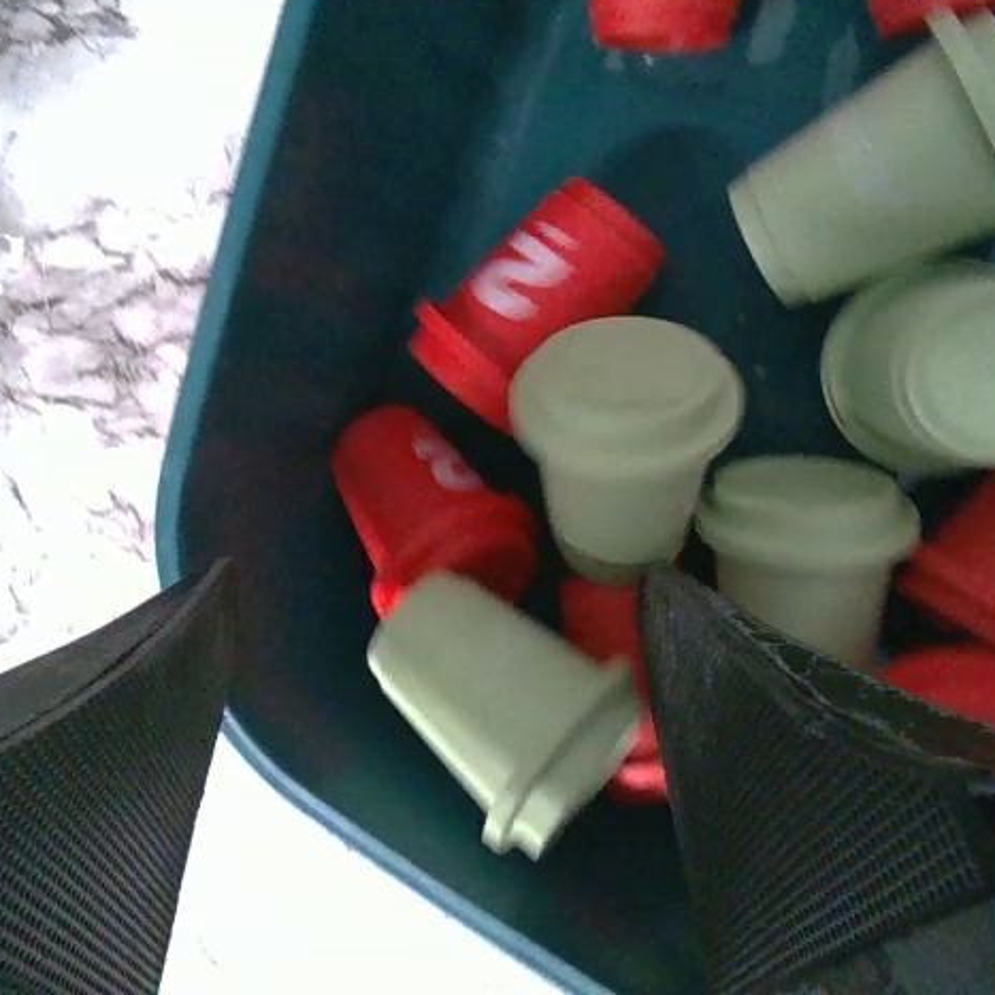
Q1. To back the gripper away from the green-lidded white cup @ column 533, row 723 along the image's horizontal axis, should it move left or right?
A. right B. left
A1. B

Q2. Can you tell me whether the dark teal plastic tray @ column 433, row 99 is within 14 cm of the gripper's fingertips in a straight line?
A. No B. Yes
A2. B

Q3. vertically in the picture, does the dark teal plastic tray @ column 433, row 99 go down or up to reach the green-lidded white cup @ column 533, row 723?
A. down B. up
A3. A

